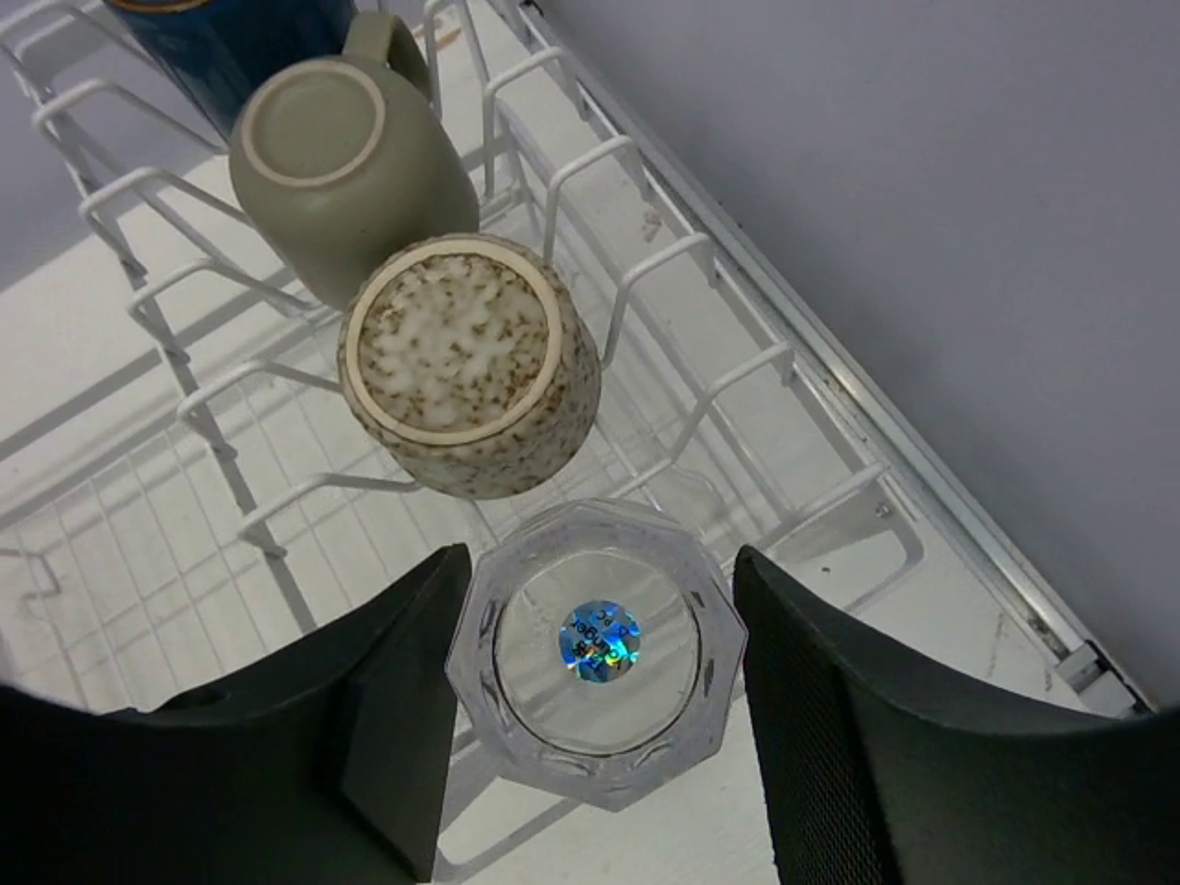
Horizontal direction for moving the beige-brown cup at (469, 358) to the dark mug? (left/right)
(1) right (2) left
(2) left
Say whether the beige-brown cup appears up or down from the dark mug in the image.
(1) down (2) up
(1) down
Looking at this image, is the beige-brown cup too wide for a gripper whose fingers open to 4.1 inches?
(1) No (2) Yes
(1) No
